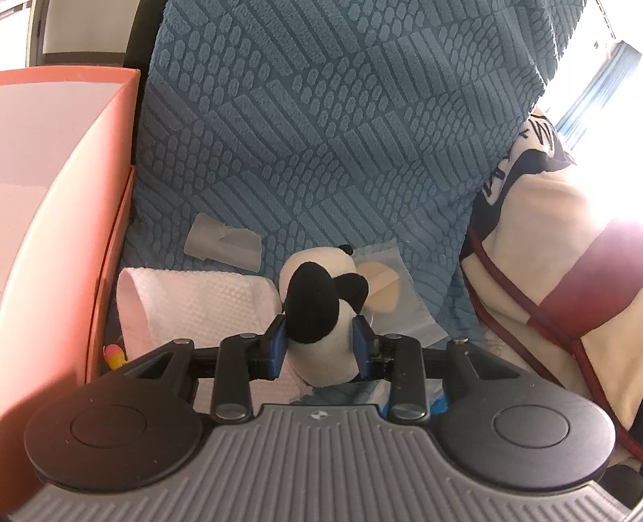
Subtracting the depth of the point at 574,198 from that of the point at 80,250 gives -11.2 centimetres.
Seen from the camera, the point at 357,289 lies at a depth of 18.7 centimetres.
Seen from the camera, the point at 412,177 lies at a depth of 27.6 centimetres.
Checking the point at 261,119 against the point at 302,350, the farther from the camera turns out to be the point at 261,119.
